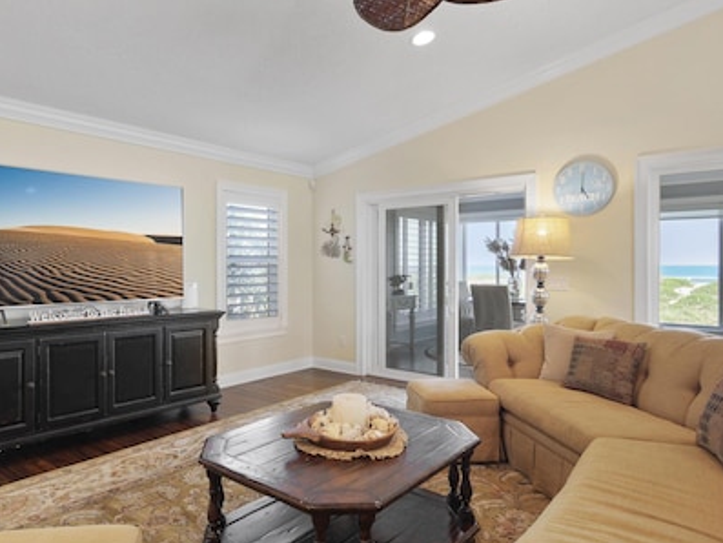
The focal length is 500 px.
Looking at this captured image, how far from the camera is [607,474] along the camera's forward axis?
204 centimetres

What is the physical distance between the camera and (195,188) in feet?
15.0

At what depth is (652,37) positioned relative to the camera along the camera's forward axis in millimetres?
3911

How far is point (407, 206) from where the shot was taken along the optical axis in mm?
5362

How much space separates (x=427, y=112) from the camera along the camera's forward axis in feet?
16.0

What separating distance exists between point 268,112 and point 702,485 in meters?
3.68

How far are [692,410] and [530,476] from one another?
0.87 metres

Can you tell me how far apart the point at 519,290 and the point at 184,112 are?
341 centimetres

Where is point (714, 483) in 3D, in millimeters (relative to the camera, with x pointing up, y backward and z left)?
(-778, -2032, -1278)

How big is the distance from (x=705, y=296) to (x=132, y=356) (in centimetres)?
432

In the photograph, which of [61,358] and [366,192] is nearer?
[61,358]

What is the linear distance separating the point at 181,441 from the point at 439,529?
1908mm

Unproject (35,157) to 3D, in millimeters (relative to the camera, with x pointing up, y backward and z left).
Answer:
(848, -3421, 2430)

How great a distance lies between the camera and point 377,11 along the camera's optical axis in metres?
2.08

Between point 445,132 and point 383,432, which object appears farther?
point 445,132

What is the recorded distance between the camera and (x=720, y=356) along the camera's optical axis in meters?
2.78

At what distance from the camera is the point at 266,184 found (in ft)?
17.5

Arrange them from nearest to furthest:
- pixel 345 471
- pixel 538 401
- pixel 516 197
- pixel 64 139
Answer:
pixel 345 471, pixel 538 401, pixel 64 139, pixel 516 197

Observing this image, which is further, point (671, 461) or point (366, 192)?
point (366, 192)

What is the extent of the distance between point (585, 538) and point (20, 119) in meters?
4.03

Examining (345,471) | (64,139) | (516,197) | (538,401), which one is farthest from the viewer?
(516,197)

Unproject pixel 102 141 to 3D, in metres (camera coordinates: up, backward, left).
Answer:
(1.07, -3.84, 2.13)

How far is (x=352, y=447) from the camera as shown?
204 centimetres
